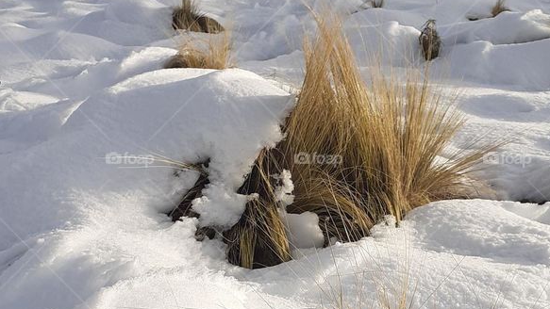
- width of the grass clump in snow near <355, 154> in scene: 55 centimetres
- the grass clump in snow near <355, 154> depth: 209 centimetres
